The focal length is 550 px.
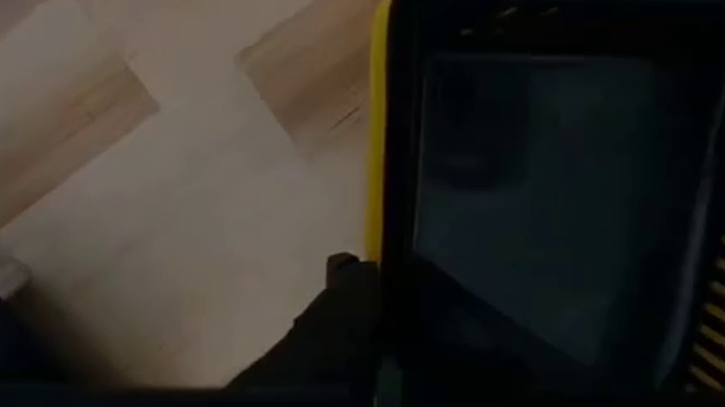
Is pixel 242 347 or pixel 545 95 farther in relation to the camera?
pixel 242 347

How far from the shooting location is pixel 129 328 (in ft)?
0.659

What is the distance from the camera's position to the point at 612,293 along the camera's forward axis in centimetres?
18.1

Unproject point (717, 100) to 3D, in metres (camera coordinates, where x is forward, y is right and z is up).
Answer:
(0.161, 0.104, 0.030)

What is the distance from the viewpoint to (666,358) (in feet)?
0.616

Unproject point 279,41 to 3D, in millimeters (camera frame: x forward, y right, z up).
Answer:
(164, -25, 49)

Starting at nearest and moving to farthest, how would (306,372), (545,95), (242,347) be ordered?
(306,372) < (545,95) < (242,347)

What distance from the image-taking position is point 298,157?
6.95 inches

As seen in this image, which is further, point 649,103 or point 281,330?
point 281,330

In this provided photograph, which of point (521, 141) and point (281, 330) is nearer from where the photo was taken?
point (521, 141)

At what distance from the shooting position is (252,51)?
165mm

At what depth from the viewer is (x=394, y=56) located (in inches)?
3.71

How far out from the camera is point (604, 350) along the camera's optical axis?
0.187m

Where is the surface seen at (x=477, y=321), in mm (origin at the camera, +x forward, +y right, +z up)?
(78, 16, -17)

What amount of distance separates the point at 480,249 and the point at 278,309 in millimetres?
75

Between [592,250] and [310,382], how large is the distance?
141 millimetres

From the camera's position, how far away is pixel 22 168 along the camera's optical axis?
0.179 meters

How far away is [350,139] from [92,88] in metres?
0.084

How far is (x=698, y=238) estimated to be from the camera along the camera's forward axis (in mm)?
174

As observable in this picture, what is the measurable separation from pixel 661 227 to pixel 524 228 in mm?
43

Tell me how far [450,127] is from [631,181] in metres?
0.059

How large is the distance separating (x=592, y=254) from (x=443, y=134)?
0.206ft

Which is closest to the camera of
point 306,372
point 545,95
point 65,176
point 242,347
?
point 306,372
